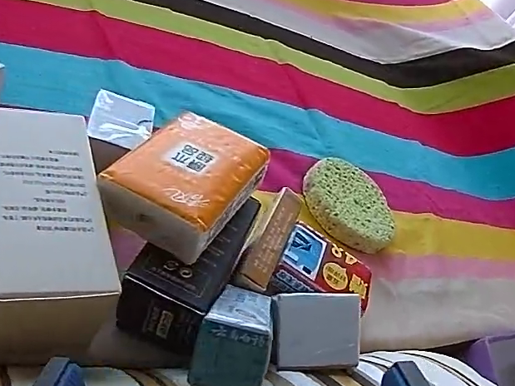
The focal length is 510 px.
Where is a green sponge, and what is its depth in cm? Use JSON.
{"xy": [343, 197], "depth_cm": 35.4}
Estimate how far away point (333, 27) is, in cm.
61.7
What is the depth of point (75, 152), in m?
0.210
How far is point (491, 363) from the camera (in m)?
0.347
